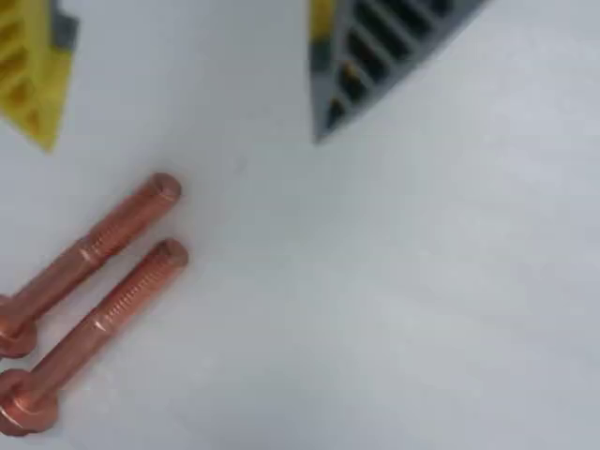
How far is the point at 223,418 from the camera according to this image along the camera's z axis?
0.179 meters

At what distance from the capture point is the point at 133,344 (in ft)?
0.596

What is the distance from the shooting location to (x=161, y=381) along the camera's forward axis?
7.07 inches

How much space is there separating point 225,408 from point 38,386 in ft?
0.242

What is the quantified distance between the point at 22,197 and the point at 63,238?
26 millimetres

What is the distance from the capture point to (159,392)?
7.02 inches

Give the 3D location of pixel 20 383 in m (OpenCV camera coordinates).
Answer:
(-0.106, 0.064, 0.167)

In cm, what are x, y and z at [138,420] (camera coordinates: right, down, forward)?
(-6.2, 8.2, 17.4)

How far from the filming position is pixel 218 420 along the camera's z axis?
17.8 cm

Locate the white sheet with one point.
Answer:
(422, 281)

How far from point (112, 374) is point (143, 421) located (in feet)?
0.075

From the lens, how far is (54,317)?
7.16 inches

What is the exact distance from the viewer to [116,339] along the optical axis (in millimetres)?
181

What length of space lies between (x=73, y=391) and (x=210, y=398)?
0.181 feet

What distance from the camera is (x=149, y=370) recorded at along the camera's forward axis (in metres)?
0.180
